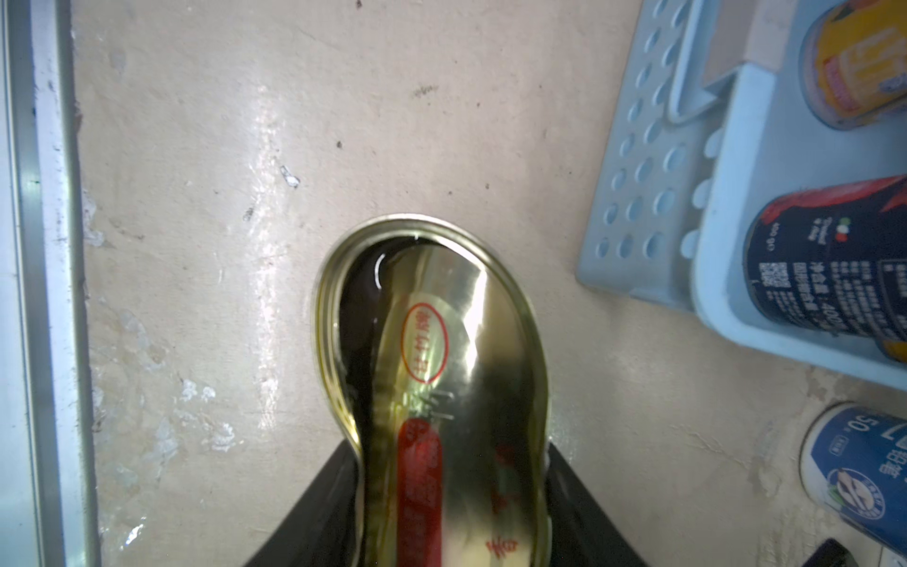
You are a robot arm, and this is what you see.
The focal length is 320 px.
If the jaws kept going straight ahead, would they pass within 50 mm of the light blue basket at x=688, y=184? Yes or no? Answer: No
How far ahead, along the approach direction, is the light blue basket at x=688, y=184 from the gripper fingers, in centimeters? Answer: 6
